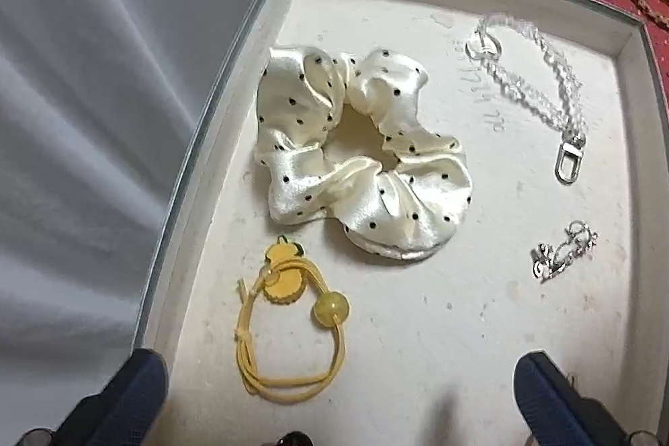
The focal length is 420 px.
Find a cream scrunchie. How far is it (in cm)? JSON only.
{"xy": [406, 212], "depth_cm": 15.3}
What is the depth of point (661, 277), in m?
0.14
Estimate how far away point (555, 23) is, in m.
0.19
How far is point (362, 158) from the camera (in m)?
0.16
